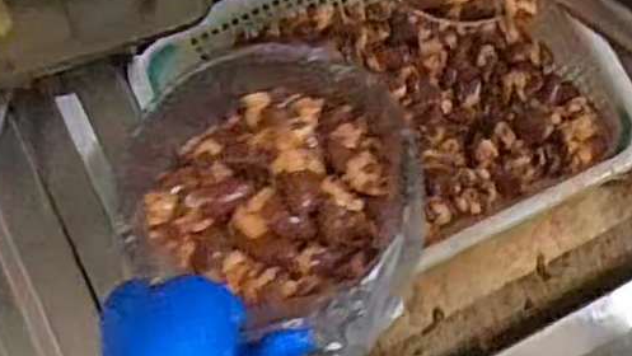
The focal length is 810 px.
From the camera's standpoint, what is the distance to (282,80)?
492 millimetres

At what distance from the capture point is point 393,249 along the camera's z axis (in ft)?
1.354

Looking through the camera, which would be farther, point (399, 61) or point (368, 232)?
point (399, 61)

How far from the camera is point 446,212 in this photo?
704 mm

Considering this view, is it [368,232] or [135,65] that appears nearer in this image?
[368,232]

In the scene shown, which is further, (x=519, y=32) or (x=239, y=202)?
(x=519, y=32)

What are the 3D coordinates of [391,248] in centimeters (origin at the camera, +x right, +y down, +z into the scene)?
(3.9, 3.6, 41.3)

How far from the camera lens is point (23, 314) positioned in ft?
1.958

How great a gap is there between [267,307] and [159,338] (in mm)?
91

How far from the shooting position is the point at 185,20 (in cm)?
55.2

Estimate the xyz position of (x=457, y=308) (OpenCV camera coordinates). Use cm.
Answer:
(13.2, 12.3, 74.8)

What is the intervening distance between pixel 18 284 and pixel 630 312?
1.429 feet

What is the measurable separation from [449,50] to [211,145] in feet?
1.213

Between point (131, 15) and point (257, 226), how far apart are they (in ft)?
0.660

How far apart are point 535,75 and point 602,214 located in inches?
5.98

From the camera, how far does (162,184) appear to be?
47.0 centimetres

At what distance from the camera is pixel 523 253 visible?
0.755 metres

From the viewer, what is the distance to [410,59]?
0.776m

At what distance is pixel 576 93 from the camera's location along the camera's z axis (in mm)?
709

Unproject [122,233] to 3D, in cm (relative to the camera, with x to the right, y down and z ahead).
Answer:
(-9.9, 2.9, 42.8)

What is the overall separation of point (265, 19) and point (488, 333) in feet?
1.172
